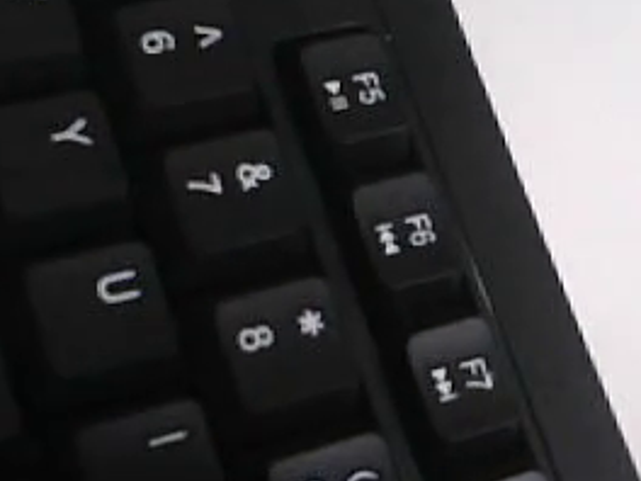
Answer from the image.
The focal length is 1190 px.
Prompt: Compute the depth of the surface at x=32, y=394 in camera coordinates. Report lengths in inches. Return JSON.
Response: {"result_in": 5.0}

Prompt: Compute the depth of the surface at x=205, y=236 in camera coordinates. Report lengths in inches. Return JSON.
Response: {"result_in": 5.4}

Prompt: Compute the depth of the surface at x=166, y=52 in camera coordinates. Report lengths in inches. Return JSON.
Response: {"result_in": 5.7}

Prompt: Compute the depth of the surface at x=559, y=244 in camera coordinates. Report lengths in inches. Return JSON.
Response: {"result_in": 7.1}

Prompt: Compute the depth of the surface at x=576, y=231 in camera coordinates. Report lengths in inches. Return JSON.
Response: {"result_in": 7.2}

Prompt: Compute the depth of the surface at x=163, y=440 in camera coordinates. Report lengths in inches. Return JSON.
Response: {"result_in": 5.0}

